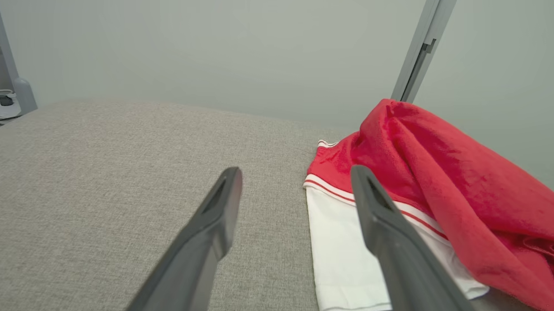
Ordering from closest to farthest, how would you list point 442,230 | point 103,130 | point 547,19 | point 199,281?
point 199,281
point 442,230
point 103,130
point 547,19

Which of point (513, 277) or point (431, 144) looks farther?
point (431, 144)

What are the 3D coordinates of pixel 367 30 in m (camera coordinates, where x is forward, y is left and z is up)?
(0.593, -0.204, 0.281)

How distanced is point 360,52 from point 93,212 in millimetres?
590

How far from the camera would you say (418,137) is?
27.4 centimetres

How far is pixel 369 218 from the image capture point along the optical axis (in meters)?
0.078

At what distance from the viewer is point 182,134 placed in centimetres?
34.4

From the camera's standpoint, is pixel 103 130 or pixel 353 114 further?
pixel 353 114

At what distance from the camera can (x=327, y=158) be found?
312 millimetres

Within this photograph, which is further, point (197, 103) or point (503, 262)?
point (197, 103)

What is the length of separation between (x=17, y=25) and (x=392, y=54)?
34.40 inches

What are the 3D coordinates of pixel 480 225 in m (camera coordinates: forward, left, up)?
(0.203, -0.158, -0.055)

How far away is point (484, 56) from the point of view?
1.979ft

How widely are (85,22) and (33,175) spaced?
529 mm

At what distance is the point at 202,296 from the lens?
0.072 metres

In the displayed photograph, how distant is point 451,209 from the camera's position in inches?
8.62

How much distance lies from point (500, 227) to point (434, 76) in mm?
532

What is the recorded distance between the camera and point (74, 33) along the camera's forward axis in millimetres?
640

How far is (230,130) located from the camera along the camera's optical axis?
1.224ft

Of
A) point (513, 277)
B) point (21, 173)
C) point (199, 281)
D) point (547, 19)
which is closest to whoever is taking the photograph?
point (199, 281)

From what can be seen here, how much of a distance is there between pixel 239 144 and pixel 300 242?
153 millimetres

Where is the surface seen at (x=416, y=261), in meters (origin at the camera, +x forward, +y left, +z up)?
(0.062, -0.032, -0.024)

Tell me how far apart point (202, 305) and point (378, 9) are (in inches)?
25.79
